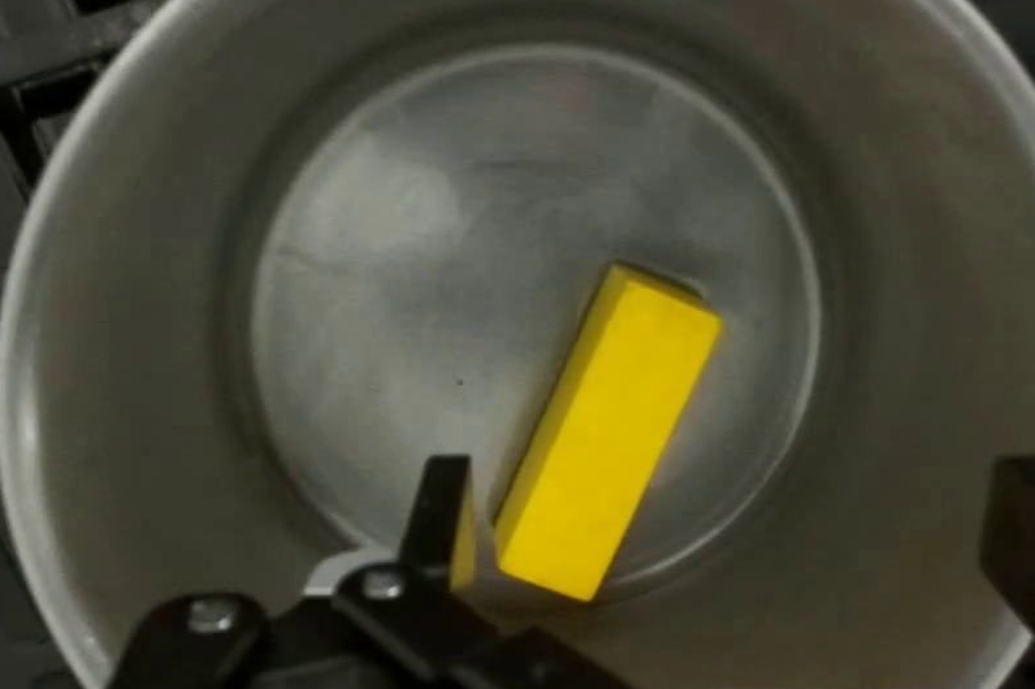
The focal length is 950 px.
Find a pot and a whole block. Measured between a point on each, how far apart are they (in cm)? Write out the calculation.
Pot: at (130, 258), depth ≈ 17.9 cm
Whole block: at (613, 432), depth ≈ 23.3 cm
Difference across the image ≈ 10.1 cm
Depth difference = 23.3 - 17.9 = 5.4 cm
Total distance = √(difference across the image² + depth difference²) = √(10.1² + 5.4²) = 11.5 cm
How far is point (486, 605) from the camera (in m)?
0.263
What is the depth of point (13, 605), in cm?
26.6
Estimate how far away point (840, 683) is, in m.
0.205
